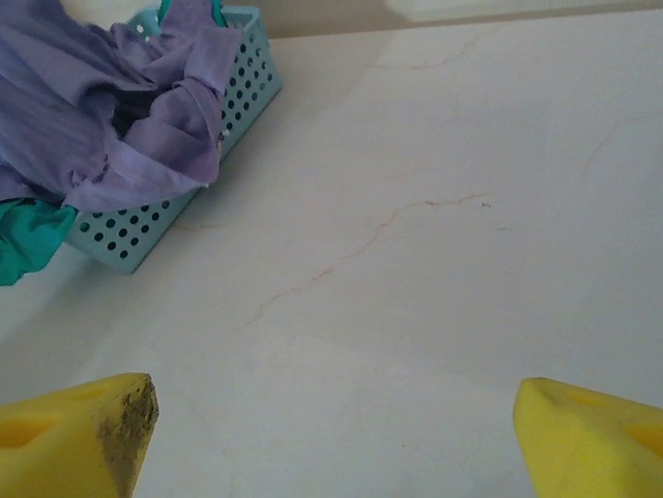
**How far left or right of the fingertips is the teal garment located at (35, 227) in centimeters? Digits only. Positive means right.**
-22.4

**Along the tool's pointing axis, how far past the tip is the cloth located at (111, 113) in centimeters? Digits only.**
27.6

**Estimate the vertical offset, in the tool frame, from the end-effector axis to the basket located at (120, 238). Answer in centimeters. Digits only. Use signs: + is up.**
-7.9

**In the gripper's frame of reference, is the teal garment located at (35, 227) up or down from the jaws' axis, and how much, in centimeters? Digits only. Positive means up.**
-5.0

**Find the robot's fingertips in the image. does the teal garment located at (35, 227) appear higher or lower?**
Higher.

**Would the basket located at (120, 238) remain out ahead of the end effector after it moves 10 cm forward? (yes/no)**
Yes.

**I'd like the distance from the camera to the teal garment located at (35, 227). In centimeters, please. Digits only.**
30.3

